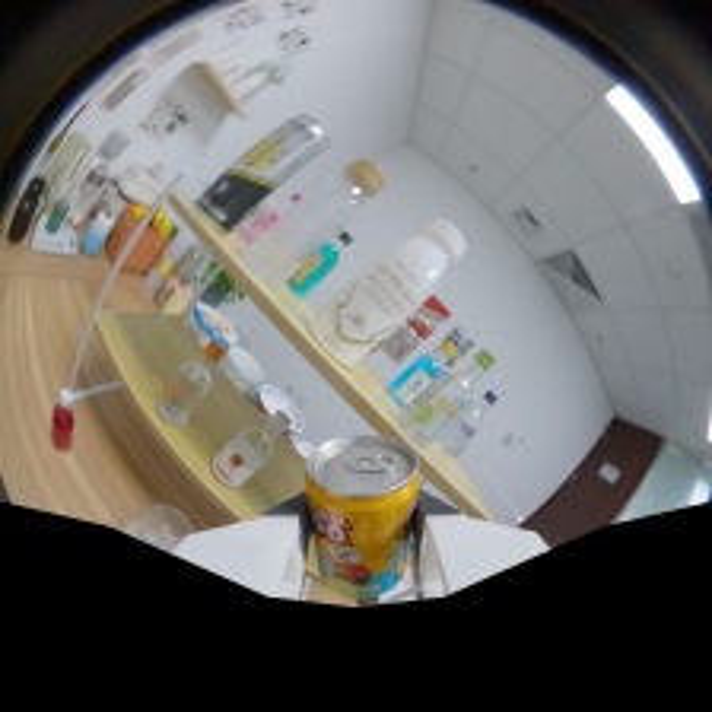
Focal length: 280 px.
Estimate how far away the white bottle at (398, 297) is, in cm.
22.4
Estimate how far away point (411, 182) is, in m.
1.90
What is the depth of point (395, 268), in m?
0.20
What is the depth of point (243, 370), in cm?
61.8
